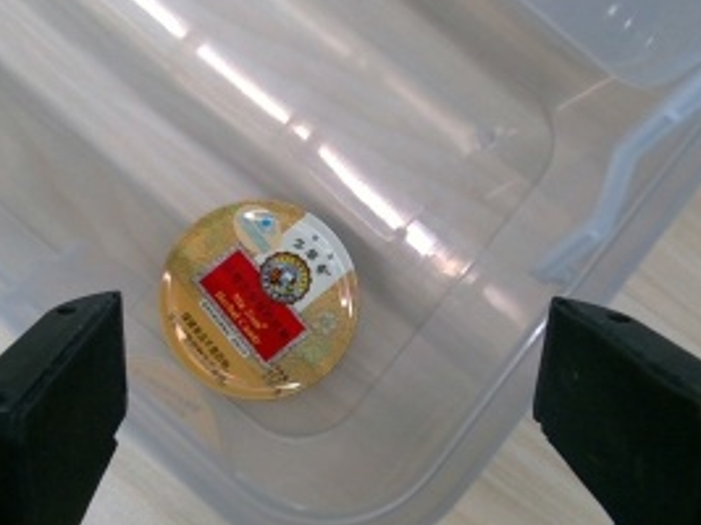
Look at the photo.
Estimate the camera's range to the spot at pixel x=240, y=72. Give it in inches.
9.0 in
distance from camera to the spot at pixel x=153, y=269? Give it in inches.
8.4 in
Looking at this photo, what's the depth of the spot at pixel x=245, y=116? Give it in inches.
8.9 in
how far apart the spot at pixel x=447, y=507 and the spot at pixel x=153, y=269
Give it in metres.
0.146 m
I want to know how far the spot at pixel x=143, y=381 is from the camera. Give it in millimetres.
208 mm
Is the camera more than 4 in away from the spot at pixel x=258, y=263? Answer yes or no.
yes
